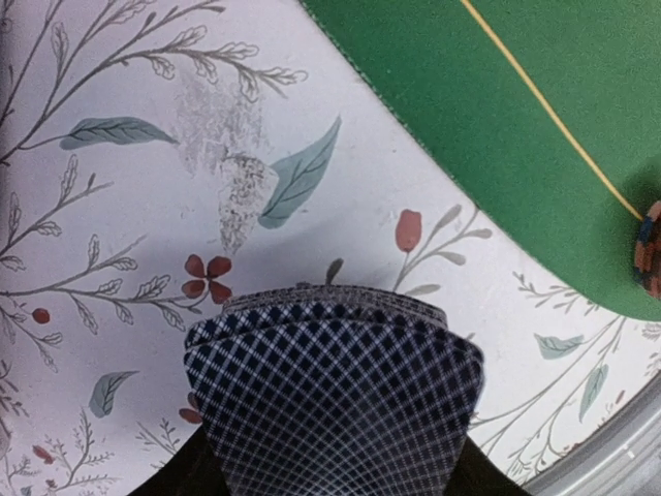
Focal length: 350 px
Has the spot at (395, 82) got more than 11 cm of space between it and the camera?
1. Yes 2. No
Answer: 2. No
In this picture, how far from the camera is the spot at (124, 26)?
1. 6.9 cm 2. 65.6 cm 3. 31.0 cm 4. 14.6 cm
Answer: 1. 6.9 cm
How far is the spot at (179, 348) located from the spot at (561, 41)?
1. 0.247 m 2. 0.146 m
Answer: 2. 0.146 m
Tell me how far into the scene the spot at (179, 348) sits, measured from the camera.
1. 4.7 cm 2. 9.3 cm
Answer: 2. 9.3 cm
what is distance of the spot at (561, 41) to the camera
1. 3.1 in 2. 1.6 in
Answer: 1. 3.1 in
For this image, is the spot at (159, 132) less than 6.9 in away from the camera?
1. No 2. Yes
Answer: 2. Yes
